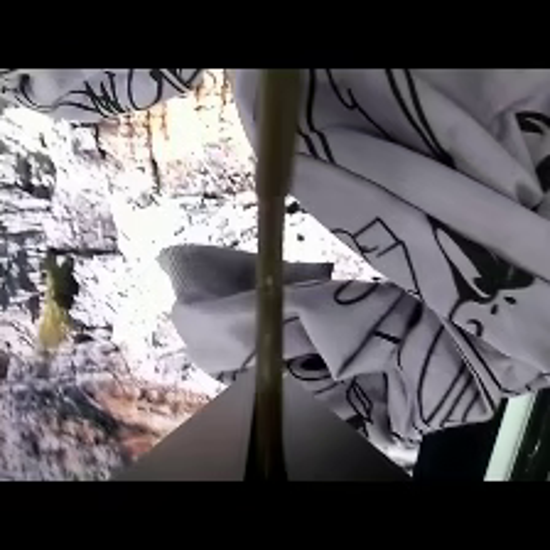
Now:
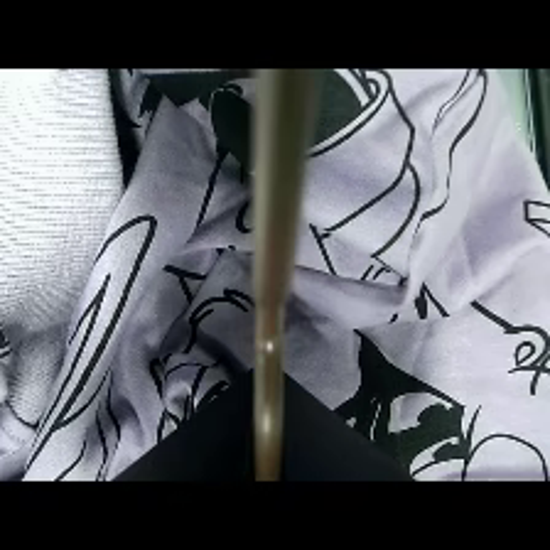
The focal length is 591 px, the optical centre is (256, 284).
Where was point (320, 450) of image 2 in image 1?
on the gripper
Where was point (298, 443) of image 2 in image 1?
on the gripper
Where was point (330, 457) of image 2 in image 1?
on the gripper
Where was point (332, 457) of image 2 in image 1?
on the gripper
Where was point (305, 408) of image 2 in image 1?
on the gripper
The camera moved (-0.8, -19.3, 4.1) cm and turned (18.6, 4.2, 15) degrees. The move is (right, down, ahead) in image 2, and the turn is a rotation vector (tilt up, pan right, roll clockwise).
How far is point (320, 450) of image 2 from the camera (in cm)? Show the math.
Same point in image 1: it moves with the camera, so can't triangulate
Depth by eye ~ 11.3 cm
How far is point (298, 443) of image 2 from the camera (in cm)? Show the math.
Same point in image 1: it moves with the camera, so can't triangulate
Depth by eye ~ 11.7 cm
